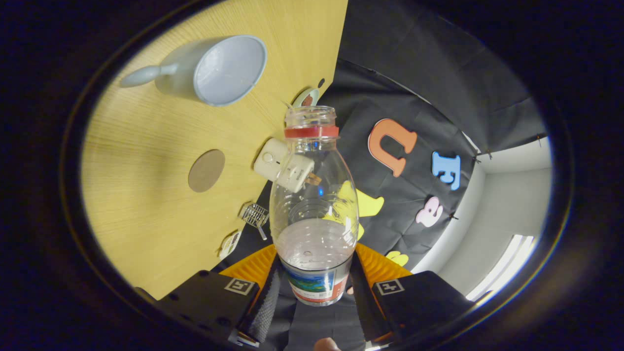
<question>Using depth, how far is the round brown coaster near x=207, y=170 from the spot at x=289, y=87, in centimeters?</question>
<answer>38.7 centimeters</answer>
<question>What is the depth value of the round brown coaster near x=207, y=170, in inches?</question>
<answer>13.2 inches</answer>
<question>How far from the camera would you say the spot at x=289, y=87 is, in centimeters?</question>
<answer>45.9 centimeters</answer>
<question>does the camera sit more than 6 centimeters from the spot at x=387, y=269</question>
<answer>Yep</answer>
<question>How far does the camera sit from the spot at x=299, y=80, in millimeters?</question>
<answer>485 millimeters</answer>
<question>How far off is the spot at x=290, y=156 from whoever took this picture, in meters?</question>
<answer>0.095 meters</answer>
